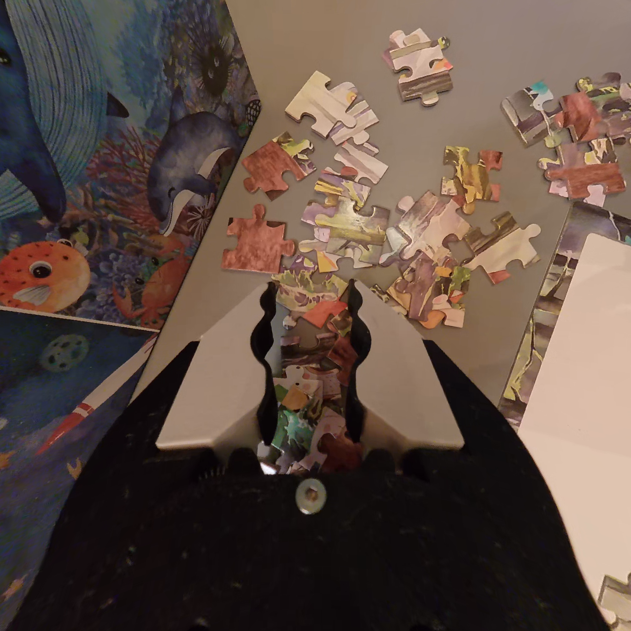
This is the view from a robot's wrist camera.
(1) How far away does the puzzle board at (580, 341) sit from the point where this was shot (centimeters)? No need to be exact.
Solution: 15
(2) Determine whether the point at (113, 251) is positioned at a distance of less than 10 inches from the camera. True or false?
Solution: true
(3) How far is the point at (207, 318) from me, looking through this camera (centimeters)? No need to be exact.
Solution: 15
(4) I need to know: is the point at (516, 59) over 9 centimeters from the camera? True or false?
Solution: true
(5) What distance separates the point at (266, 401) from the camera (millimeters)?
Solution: 73
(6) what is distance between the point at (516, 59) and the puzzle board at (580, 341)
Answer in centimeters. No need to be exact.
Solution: 18
